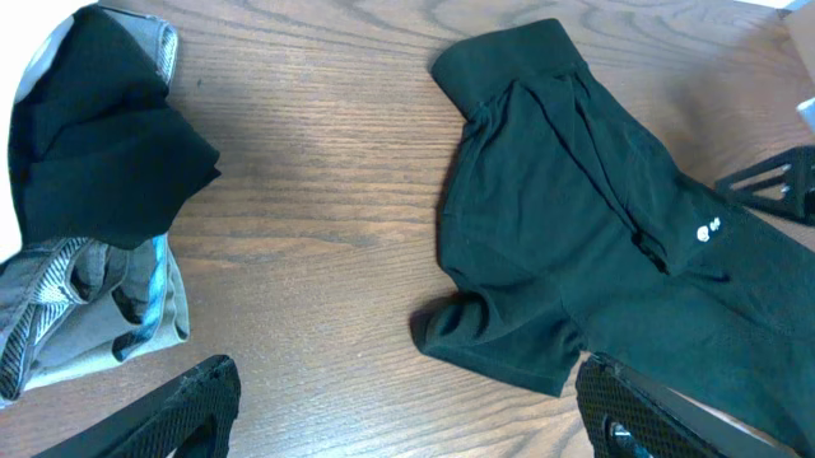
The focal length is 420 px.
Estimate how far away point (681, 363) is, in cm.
43.0
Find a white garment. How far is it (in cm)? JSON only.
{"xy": [29, 31], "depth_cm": 19.3}
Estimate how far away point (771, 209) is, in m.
0.411
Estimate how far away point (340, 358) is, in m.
0.307
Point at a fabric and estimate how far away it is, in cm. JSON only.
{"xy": [108, 148], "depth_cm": 21.2}
